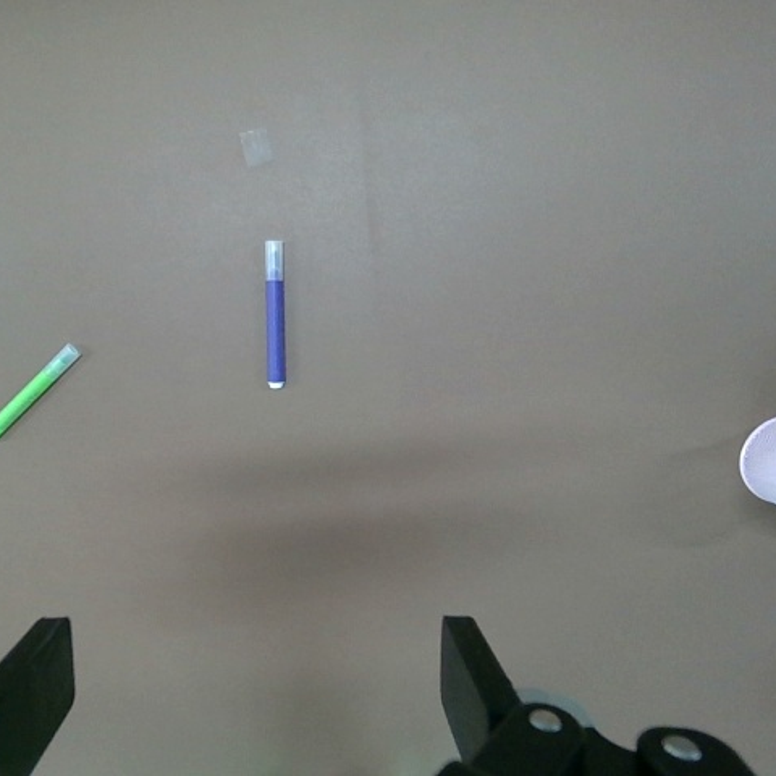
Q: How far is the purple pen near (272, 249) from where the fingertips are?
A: roughly 43.7 centimetres
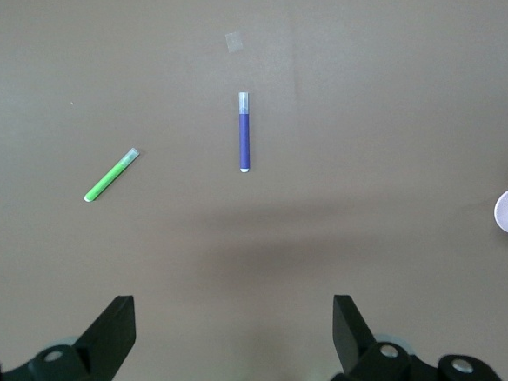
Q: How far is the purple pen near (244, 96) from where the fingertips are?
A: roughly 43.8 centimetres
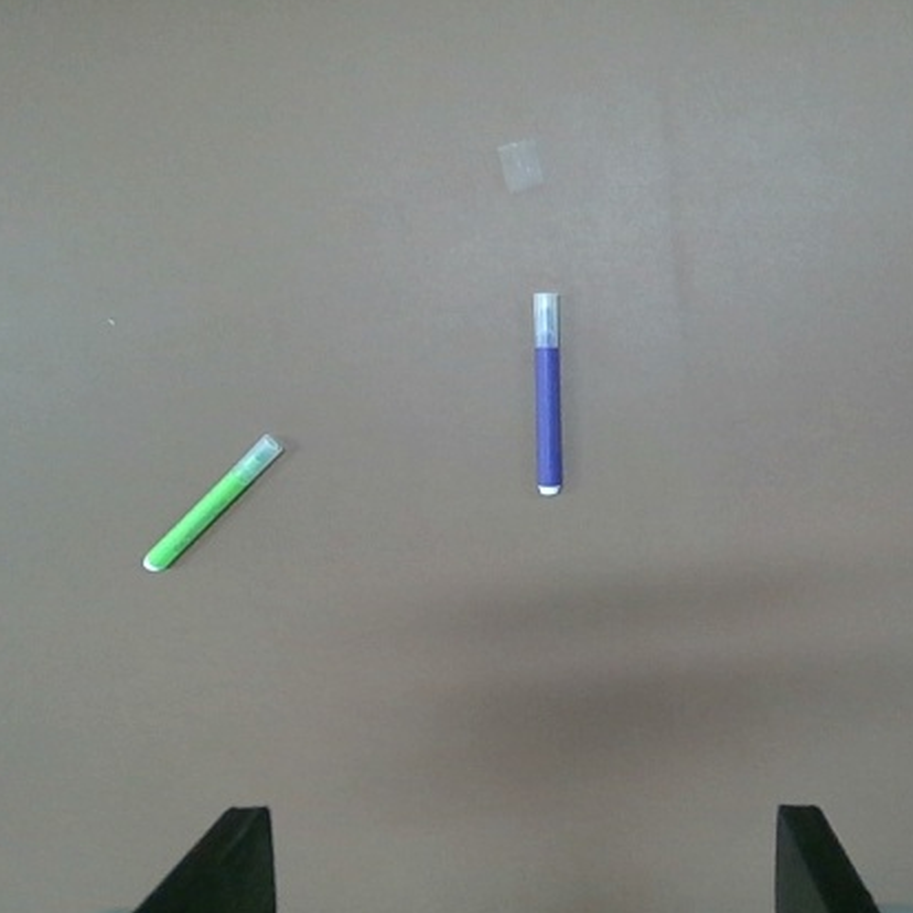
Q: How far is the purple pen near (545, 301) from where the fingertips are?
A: roughly 43.8 centimetres
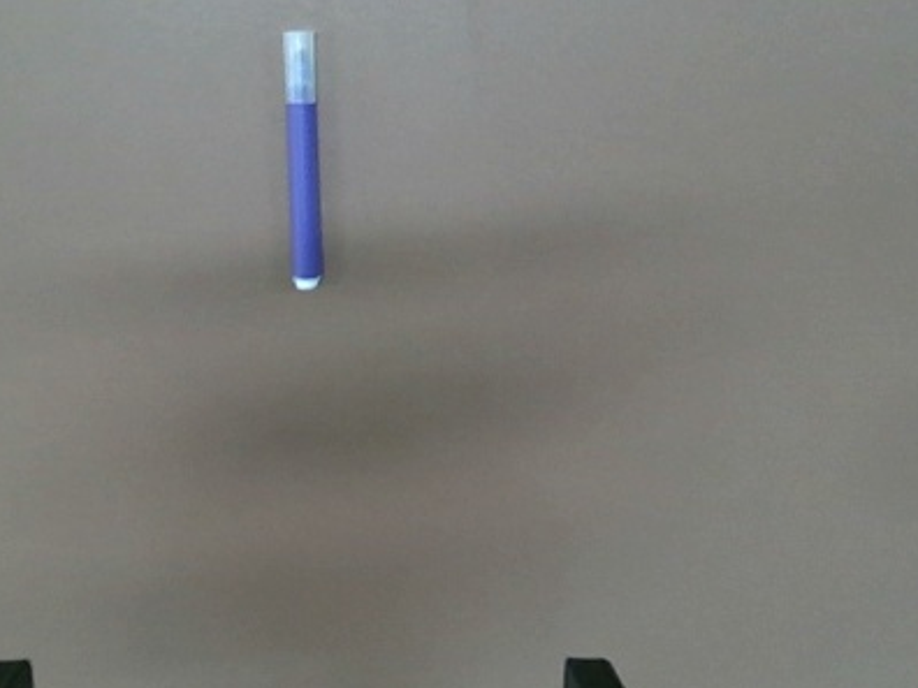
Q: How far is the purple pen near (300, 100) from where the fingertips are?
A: roughly 34.6 centimetres
